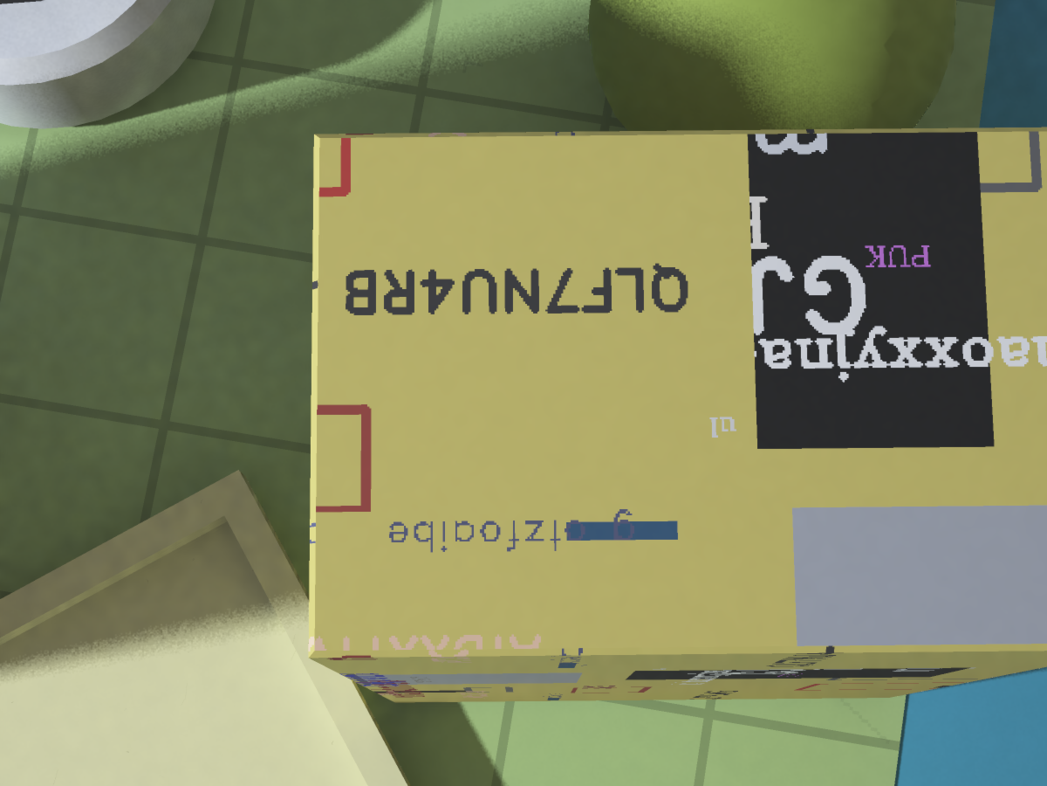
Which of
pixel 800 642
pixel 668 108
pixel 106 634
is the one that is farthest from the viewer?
pixel 106 634

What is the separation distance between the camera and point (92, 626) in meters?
0.397

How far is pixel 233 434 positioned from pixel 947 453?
0.200 m

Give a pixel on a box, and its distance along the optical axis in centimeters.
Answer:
(679, 412), 24.3 centimeters

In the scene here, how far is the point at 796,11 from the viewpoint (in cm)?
35.6

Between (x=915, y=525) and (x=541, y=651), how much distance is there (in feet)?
0.157

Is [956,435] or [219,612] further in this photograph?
[219,612]

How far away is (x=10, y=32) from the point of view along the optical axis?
0.387 meters

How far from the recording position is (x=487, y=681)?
307 millimetres

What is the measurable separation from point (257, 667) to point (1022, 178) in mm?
204

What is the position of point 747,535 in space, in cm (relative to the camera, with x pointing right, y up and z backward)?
(2.7, -1.7, -24.0)

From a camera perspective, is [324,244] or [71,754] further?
[71,754]

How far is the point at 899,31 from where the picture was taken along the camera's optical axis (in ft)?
1.188

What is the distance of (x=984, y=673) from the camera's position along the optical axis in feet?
0.972

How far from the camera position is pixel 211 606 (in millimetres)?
398

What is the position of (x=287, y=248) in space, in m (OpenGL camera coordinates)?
(-0.049, 0.030, -0.415)

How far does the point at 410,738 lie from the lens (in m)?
0.396
